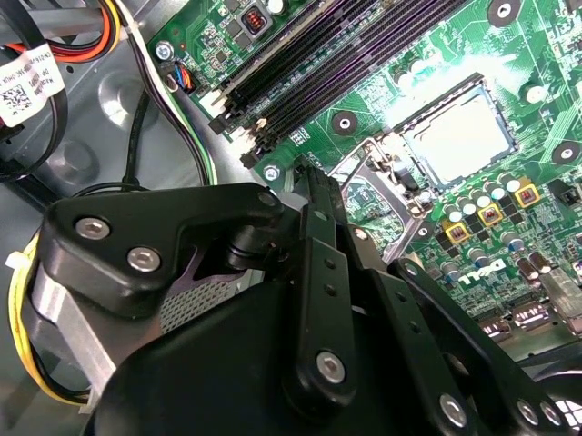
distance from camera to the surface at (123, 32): 137 millimeters.
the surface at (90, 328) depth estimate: 68 millimeters.
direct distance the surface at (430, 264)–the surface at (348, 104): 105 millimeters.
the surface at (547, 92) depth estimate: 155 millimeters.
